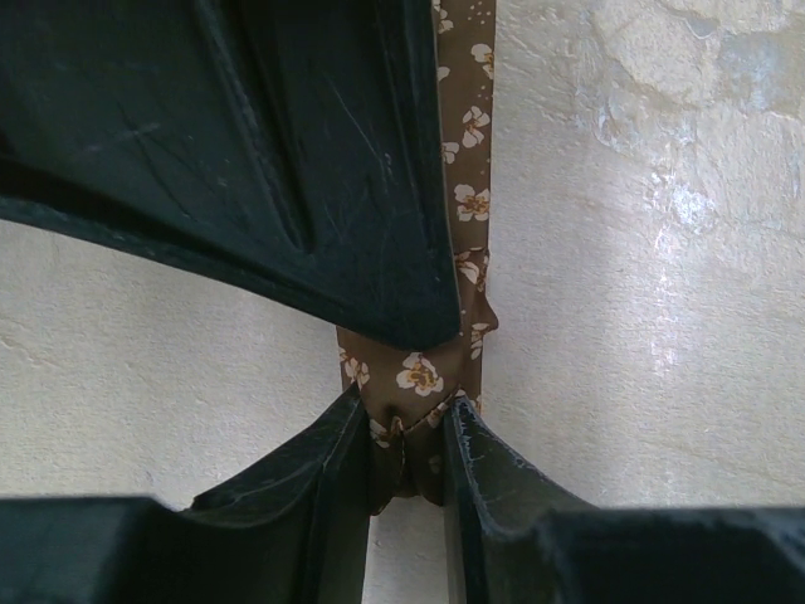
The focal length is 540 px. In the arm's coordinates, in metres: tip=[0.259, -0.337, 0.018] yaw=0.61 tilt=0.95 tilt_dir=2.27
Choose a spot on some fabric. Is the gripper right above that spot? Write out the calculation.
Fabric: pixel (411, 380)
Spot straight below the gripper: (409, 393)
Gap right in the image ≈ 0.005 m
Gap up in the image ≈ 0.005 m
Image right, in the arm's axes = (cos(yaw), sin(yaw)) = (cos(0.61), sin(0.61)) = (0.820, 0.573)
Image up, in the arm's axes = (-sin(yaw), cos(yaw)) = (-0.573, 0.820)
Move = gap right × image right + gap up × image up = 0.005 × (0.820, 0.573) + 0.005 × (-0.573, 0.820) = (0.001, 0.007) m
Target = tip + move = (0.259, -0.337) + (0.001, 0.007) = (0.260, -0.330) m
Length of the move = √(0.001² + 0.007²) = 0.007 m
Lined up (within 0.02 m)? 0.007 < 0.02, so yes
